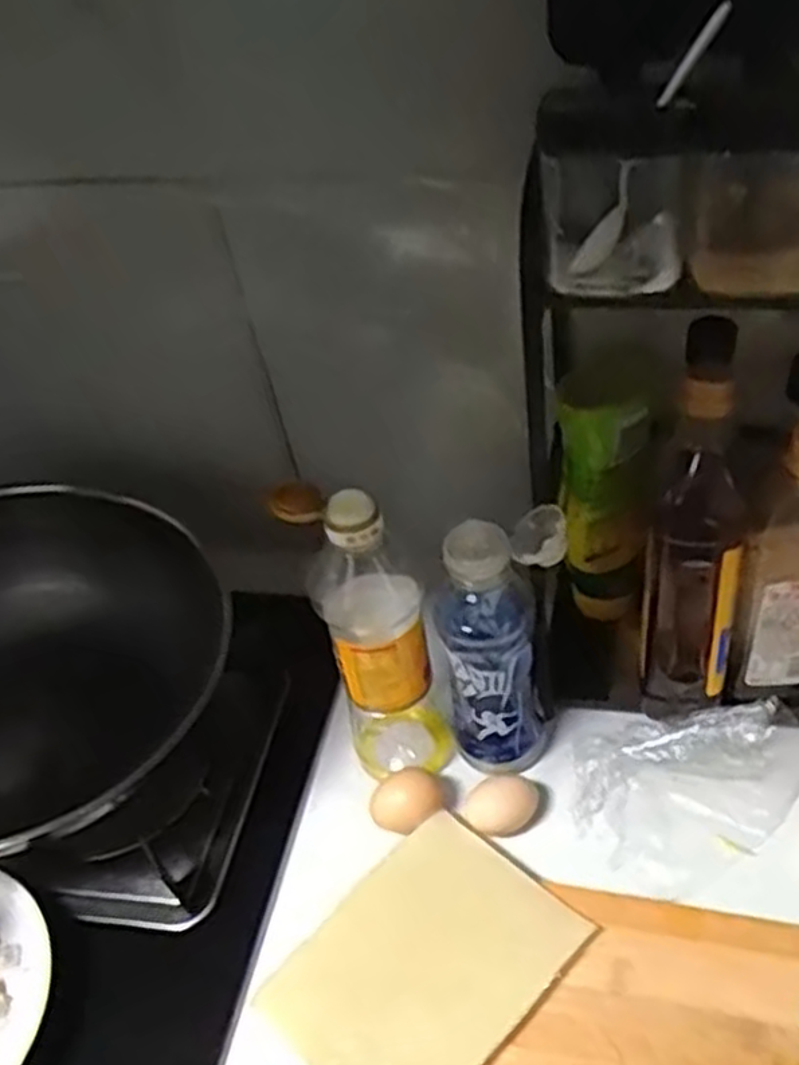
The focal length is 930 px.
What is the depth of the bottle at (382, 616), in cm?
62.9
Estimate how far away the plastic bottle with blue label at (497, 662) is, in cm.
63.2
